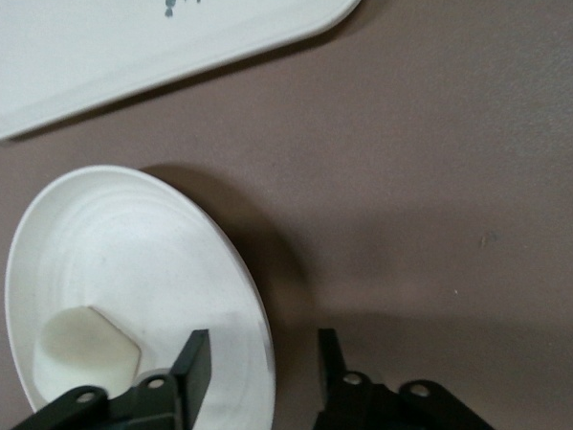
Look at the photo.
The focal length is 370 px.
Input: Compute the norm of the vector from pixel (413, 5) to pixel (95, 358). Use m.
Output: Estimated: 0.243m.
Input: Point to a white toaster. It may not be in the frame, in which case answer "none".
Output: none
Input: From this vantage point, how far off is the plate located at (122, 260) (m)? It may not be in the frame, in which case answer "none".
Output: The plate located at (122, 260) sits about 0.228m away.
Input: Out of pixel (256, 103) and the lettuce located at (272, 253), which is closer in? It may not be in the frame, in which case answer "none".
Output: none
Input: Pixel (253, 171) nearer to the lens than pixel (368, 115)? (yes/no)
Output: no
